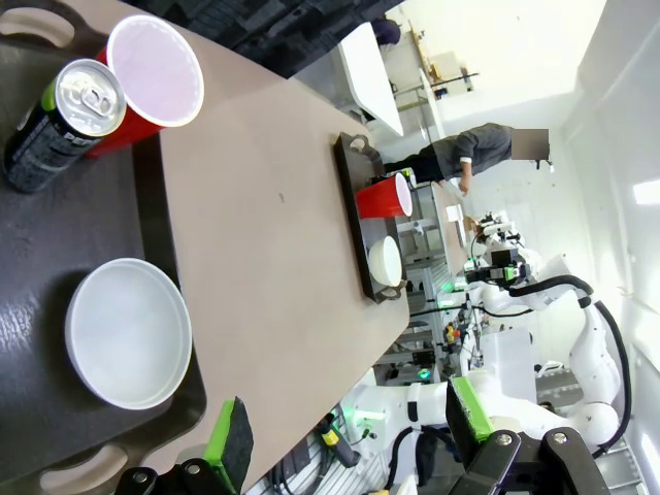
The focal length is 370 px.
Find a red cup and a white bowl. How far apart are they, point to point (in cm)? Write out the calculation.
Red cup: at (384, 200), depth ≈ 81.4 cm
White bowl: at (129, 332), depth ≈ 29.5 cm
Difference across the image ≈ 36.0 cm
Depth difference = 81.4 - 29.5 = 51.9 cm
Distance = √(difference across the image² + depth difference²) = √(36.0² + 51.9²) = 63.2 cm
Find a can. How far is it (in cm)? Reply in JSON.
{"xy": [80, 107], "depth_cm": 18.5}
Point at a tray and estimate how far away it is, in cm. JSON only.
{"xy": [101, 211], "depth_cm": 29.8}
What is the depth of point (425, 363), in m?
2.666
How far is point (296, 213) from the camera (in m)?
0.631
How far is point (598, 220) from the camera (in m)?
3.266
